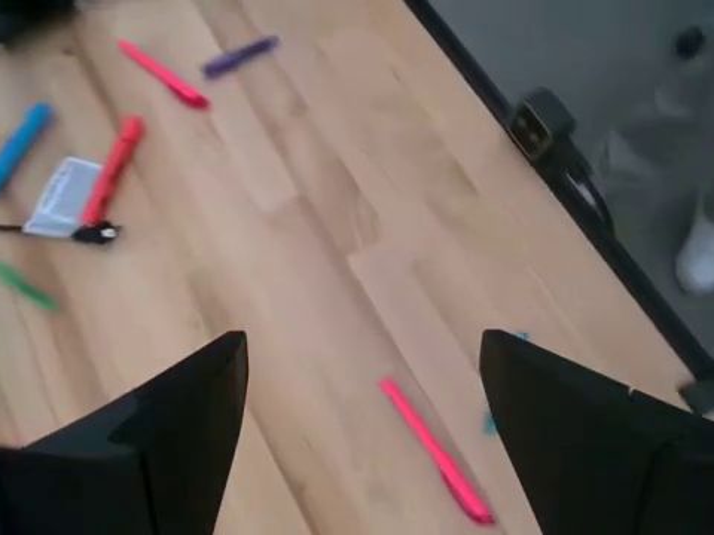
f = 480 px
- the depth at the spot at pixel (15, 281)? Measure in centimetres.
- 45 centimetres
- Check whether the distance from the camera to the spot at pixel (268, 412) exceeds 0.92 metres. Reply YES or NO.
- NO
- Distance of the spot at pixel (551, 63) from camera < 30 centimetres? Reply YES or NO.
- NO
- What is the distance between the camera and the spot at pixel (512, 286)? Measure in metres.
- 0.44 metres
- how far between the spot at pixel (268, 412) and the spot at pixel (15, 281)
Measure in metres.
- 0.28 metres
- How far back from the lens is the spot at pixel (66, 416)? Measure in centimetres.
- 42 centimetres
